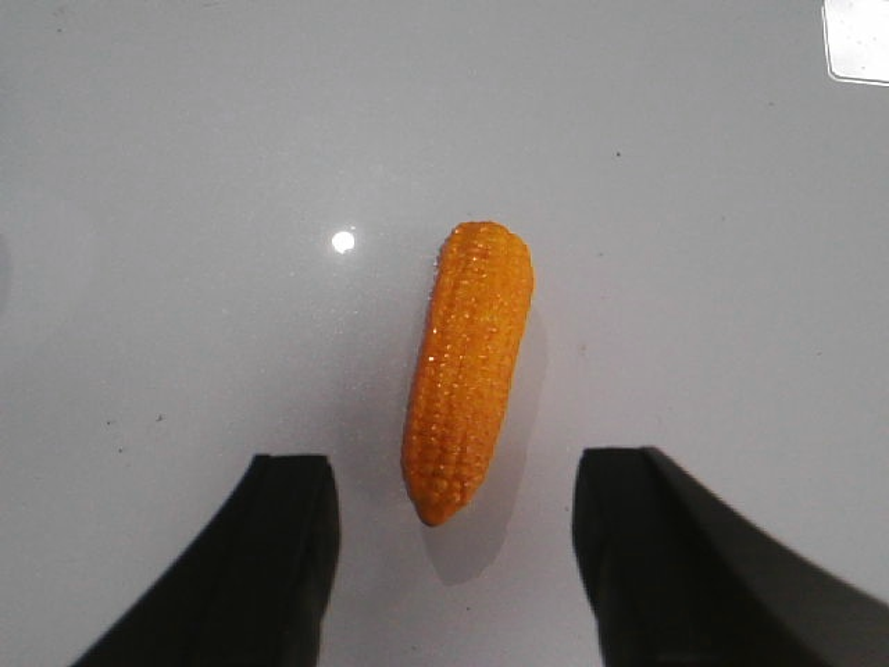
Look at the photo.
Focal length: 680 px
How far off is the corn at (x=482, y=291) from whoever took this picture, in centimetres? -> The camera is 29.3 cm from the corn at (x=482, y=291).
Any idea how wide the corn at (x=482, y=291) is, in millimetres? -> About 40 mm.
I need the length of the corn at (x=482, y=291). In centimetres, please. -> Maybe 13.4 cm.
